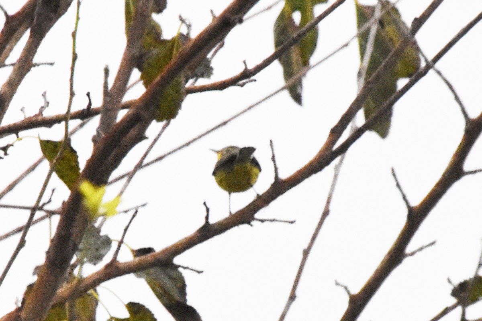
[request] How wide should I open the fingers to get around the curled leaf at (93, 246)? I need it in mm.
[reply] About 35 millimeters
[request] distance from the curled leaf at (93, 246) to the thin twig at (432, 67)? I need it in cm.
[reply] About 41.2 centimeters
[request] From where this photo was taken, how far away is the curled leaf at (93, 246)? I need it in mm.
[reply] About 983 millimeters
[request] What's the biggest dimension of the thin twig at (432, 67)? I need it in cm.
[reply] About 14.7 centimeters
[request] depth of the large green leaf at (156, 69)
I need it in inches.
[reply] About 42.1 inches
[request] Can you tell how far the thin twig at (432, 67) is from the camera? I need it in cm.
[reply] About 101.0 centimeters
